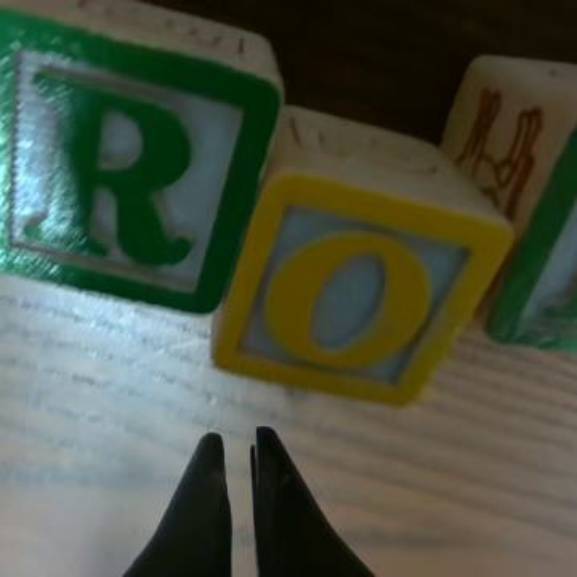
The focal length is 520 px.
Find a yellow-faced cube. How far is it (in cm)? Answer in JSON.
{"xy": [379, 239], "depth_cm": 5.7}
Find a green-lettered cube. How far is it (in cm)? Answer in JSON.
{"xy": [129, 88], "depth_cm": 5.0}
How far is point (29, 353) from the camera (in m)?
0.11
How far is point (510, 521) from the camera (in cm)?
13.5
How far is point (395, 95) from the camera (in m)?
0.08
